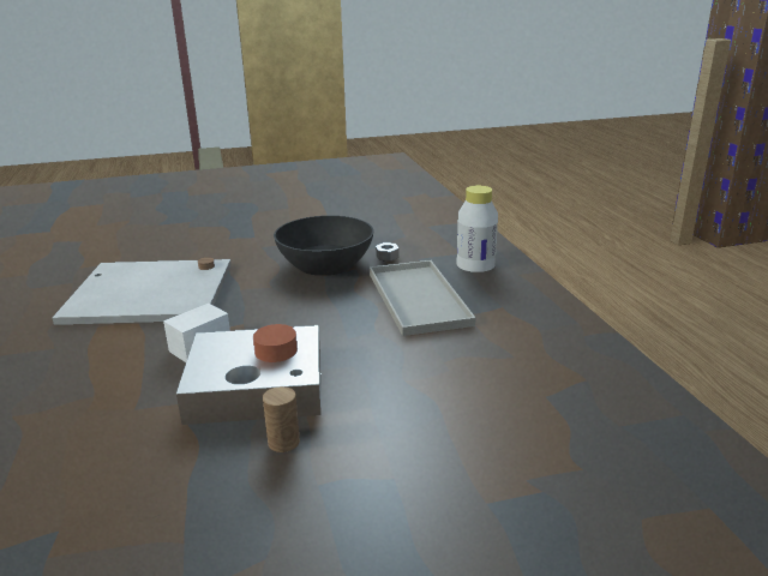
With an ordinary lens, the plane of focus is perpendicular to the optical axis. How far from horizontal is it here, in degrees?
64

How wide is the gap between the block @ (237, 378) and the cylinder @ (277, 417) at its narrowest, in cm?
1.9

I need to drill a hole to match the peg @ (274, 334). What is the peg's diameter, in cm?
3.8

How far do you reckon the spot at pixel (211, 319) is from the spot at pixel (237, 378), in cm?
8.9

